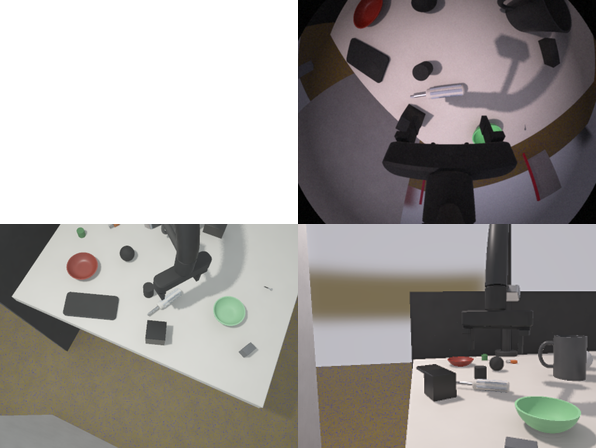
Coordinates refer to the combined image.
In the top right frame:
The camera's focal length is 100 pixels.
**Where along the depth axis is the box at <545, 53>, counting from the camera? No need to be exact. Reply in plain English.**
It's 12 centimetres away.

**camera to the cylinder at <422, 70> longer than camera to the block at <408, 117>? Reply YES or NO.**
NO

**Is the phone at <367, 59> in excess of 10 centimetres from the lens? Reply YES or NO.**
YES

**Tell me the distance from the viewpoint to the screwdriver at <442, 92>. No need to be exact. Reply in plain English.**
I'd say 19 centimetres.

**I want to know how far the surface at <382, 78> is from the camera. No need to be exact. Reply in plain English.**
19 centimetres, roughly.

